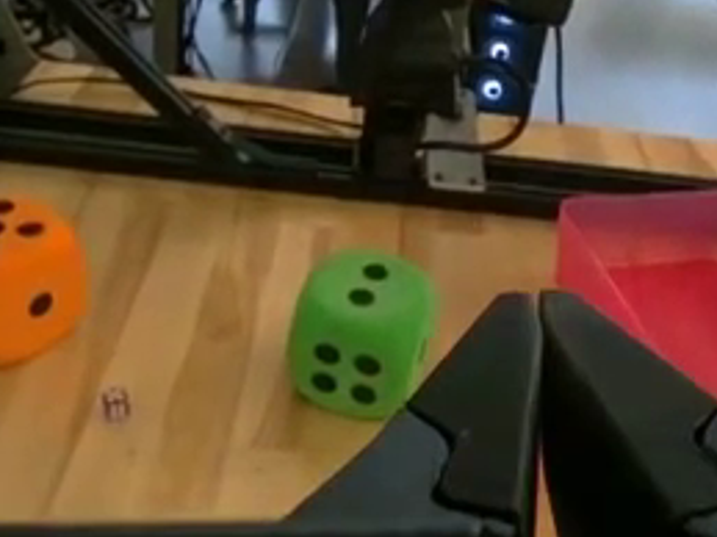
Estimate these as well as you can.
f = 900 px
Prompt: Give me the direct distance from the surface at x=203, y=23 to the surface at x=466, y=244. In inches, please. Number only.
Response: 94.7

Prompt: Who's closer to the camera, the surface at x=422, y=441 or the surface at x=203, y=23?
Response: surface at x=422, y=441

Prompt: Find the distance between the surface at x=693, y=449 and the surface at x=106, y=449. In inches, please. Number only.
Response: 21.0

Prompt: Range to the surface at x=280, y=137 (inches)? Number only.
Response: 32.6

Prompt: Distance of the surface at x=280, y=137 relative to the surface at x=436, y=139 (inches)? Number only.
Response: 5.6

Prompt: Which has more distance from the camera: the surface at x=693, y=449 or the surface at x=466, y=244?
Response: surface at x=466, y=244

Prompt: please estimate depth for the surface at x=436, y=139
In inches, please. Number only.
Response: 32.2

Prompt: What depth does the camera see the surface at x=106, y=449 at (inches)? Number only.
Response: 22.1

